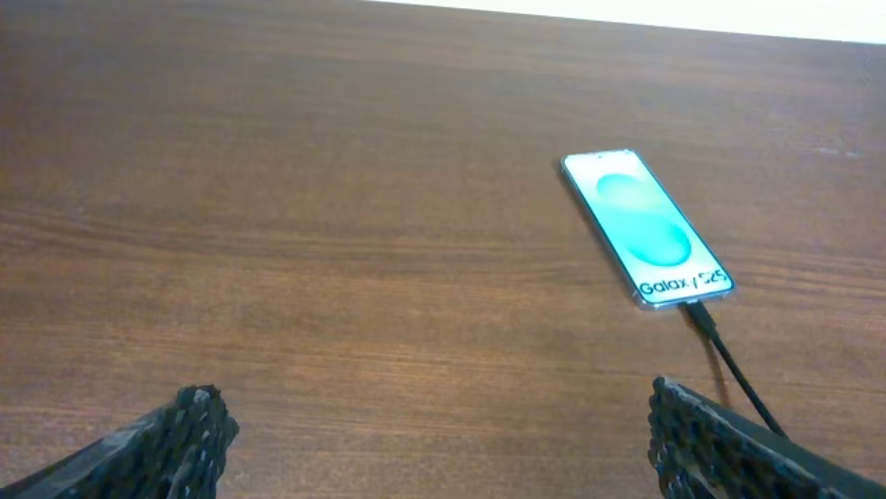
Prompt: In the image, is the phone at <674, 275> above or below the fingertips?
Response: above

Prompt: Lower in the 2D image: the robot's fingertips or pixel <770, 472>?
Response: pixel <770, 472>

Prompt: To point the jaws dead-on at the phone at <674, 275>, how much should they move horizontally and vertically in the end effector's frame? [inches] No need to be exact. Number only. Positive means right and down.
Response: +6, +3

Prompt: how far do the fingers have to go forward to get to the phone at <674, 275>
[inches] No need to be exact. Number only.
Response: 8

